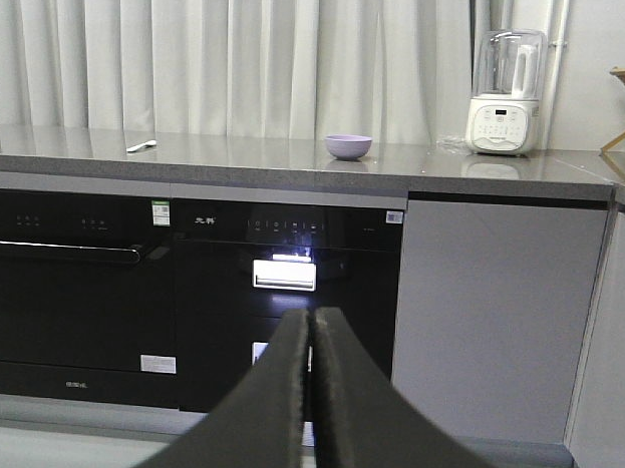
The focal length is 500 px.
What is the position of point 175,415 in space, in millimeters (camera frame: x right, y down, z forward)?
(-393, 520, 1462)

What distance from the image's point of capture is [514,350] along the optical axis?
1293mm

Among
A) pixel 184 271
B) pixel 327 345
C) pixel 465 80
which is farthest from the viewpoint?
pixel 465 80

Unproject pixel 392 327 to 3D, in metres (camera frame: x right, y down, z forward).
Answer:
(0.208, 0.242, 1.310)

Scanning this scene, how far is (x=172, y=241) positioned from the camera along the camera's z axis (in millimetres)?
1291

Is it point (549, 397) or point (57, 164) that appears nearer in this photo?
point (57, 164)

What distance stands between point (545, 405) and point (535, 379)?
0.277 feet

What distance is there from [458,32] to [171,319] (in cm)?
128.4

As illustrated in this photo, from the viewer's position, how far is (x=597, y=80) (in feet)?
5.37

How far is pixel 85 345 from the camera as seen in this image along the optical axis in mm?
1406

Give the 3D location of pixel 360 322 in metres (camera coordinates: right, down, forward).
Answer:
(0.126, 0.230, 1.314)

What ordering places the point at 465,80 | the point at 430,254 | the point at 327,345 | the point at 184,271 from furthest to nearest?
the point at 465,80 > the point at 184,271 > the point at 430,254 > the point at 327,345

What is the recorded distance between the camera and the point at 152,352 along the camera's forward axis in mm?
1397

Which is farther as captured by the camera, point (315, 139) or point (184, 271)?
point (315, 139)

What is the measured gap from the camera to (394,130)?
1.77m

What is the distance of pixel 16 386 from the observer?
1470 mm

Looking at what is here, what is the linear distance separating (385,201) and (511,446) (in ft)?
2.53

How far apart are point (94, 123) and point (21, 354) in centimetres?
87.0

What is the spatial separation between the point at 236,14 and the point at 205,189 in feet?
2.50

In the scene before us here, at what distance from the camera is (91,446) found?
4.762ft

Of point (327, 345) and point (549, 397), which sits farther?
point (549, 397)

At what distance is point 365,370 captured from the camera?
9.0 centimetres

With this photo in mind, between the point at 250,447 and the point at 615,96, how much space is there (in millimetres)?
1931
